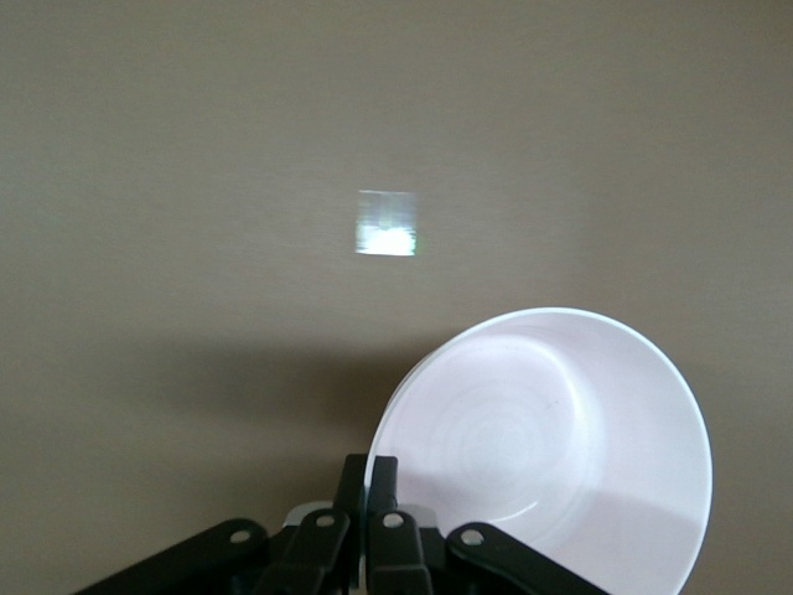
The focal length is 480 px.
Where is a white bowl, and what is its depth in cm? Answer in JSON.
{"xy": [549, 427], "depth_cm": 19.5}
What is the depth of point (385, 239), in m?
0.216
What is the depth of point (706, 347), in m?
0.225
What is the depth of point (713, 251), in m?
0.224
